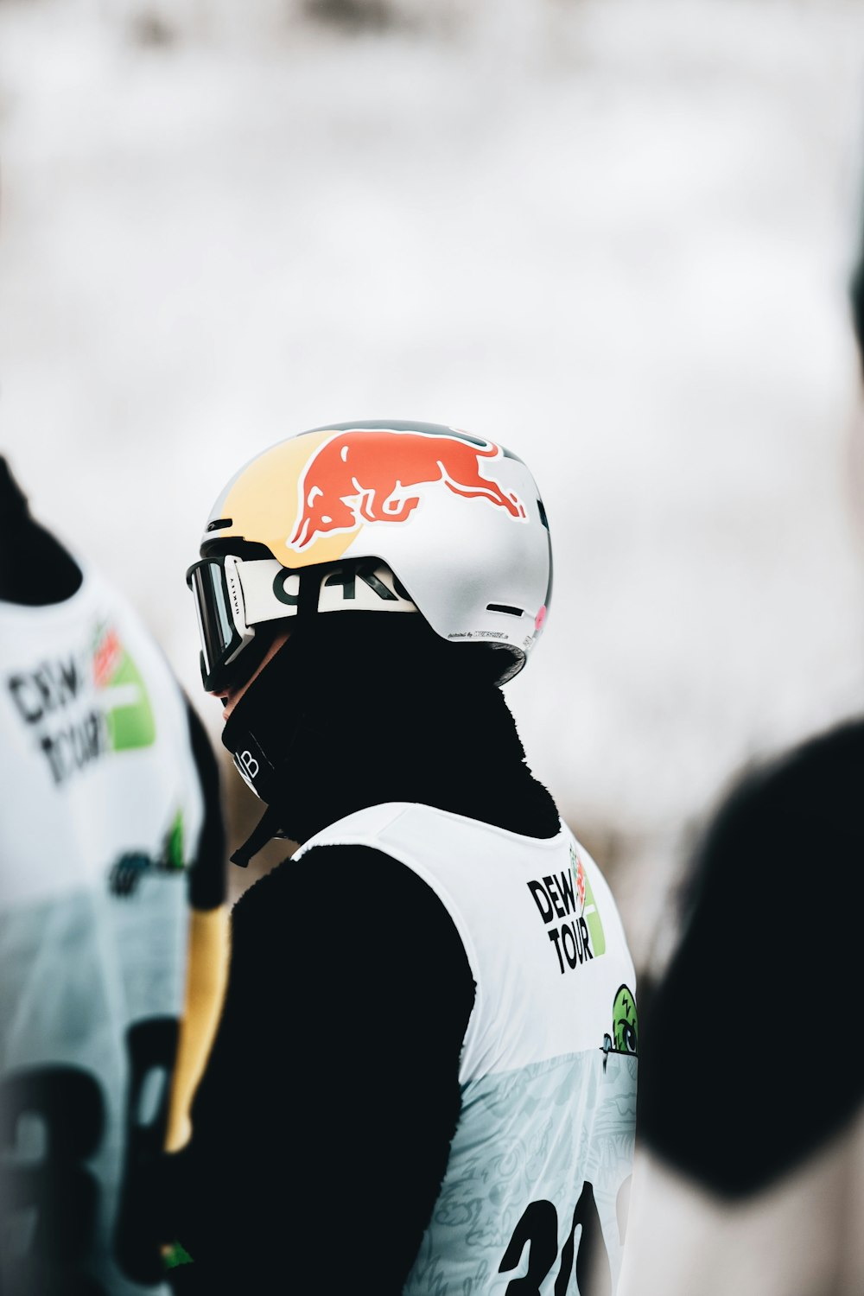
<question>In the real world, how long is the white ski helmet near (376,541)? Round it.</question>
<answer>about 0.3 metres</answer>
